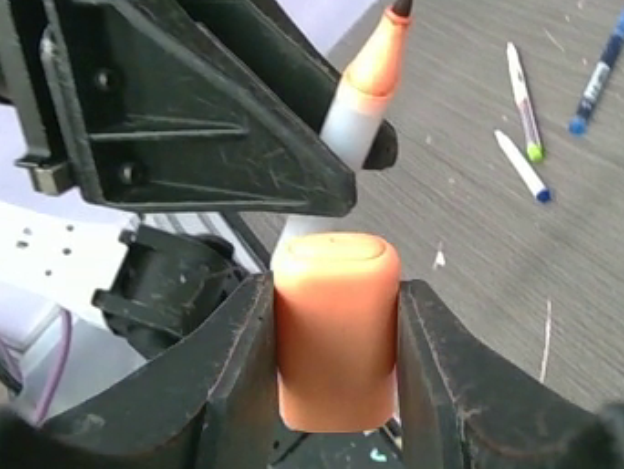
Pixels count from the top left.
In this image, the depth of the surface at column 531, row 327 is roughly 45 centimeters.
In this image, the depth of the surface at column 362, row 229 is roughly 60 centimeters.
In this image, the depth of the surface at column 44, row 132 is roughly 22 centimeters.
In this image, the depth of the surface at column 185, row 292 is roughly 49 centimeters.
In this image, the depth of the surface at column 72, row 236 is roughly 50 centimeters.
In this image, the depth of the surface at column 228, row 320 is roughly 12 centimeters.
